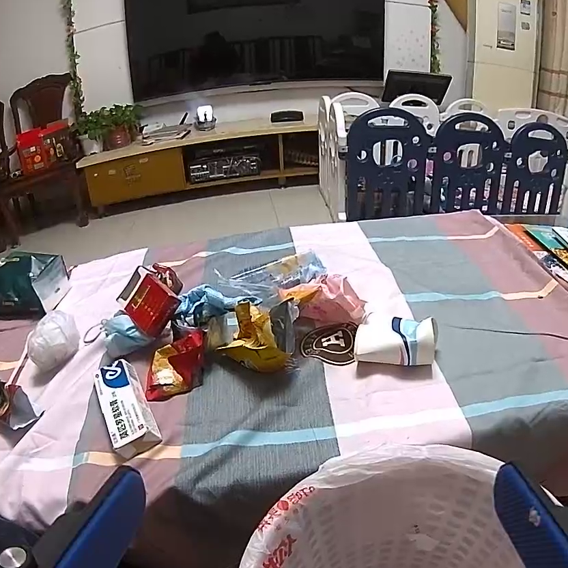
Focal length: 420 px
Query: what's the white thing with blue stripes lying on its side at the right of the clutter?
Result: it's a paper cup.
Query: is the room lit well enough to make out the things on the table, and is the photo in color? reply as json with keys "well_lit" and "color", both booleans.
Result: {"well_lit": true, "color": true}
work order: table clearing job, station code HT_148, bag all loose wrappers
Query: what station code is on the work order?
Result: HT_148
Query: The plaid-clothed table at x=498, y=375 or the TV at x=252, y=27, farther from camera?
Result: TV
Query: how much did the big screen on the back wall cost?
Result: i can't tell its price from a photo.
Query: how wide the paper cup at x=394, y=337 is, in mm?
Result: 55
